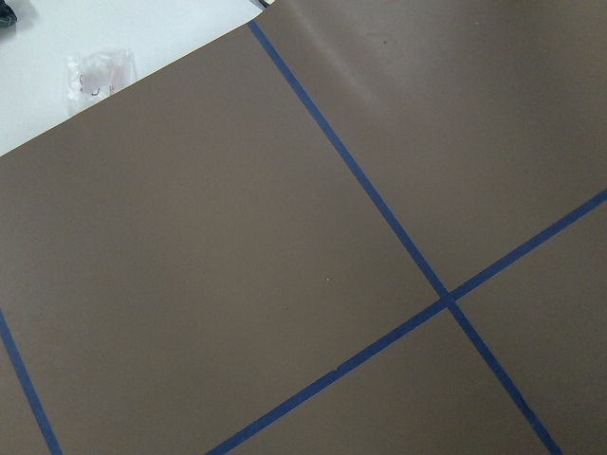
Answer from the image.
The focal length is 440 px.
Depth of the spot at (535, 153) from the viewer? 48.7 cm
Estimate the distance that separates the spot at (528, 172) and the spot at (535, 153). 2.6 cm
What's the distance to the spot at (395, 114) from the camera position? 50.3 cm
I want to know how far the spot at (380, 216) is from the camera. 47.4 cm
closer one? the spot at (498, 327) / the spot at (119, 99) The spot at (498, 327)
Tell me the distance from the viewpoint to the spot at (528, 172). 48.1 cm
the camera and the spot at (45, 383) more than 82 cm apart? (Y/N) N
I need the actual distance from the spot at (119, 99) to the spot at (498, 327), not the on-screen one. 49.0 cm
